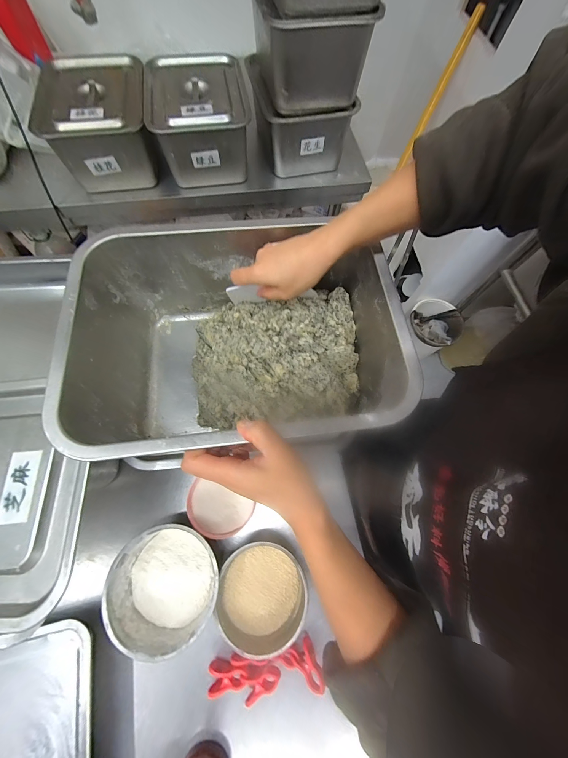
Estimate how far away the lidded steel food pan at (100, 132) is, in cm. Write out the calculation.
Endpoints: (92, 55), (92, 193)
Actual size ≈ 39.1 cm
Size in pixels = 193 − 55 = 138 px
Focal length ≈ 260 px
Distance from the camera = focal length × actual size ÷ size in pixels = 260 × 39.1 ÷ 138 = 73.7 cm
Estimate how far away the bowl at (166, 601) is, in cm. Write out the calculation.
Endpoints: (159, 526), (159, 661)
Actual size ≈ 21.2 cm
Size in pixels = 661 − 526 = 135 px
Distance from the camera = focal length × actual size ÷ size in pixels = 260 × 21.2 ÷ 135 = 40.8 cm
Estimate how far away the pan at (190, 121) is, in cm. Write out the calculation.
Endpoints: (199, 54), (198, 187)
Actual size ≈ 38.9 cm
Size in pixels = √((199 − 198)² + (187 − 54)²) = 133 px
Distance from the camera = focal length × actual size ÷ size in pixels = 260 × 38.9 ÷ 133 = 76.0 cm
